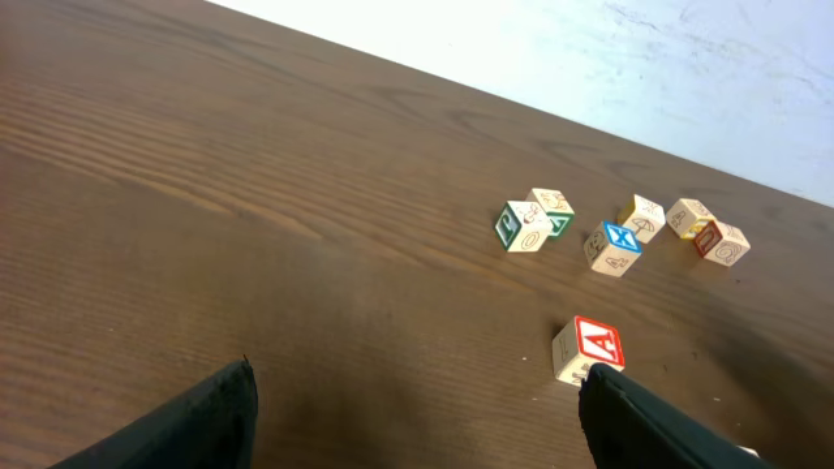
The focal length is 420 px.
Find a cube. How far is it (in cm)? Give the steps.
Pixel: (641, 216)
Opposite edges: (628, 206), (659, 230)
Size in pixels = √((659 - 628)² + (230 - 206)²) = 39 px
Physical size ≈ 3.6 cm
Distance = focal length · physical size / size in pixels = 420 · 3.6 / 39 = 38.8 cm
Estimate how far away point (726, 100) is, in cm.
54.7
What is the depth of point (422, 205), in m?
0.348
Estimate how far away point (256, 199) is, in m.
0.297
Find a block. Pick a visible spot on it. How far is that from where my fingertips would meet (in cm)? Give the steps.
Where the fingertips would meet: pixel (415, 385), depth ≈ 9.5 cm
Block: pixel (587, 343), depth ≈ 25.0 cm
Ahead = object depth - fingertip depth = 25.0 - 9.5 = 15.5 cm
Right of the fingertips ≈ 10.0 cm
Down from the fingertips ≈ 3.0 cm
Distance = √(ahead² + right² + down²) = √(15.5² + 10.0² + 3.0²) = 18.7 cm
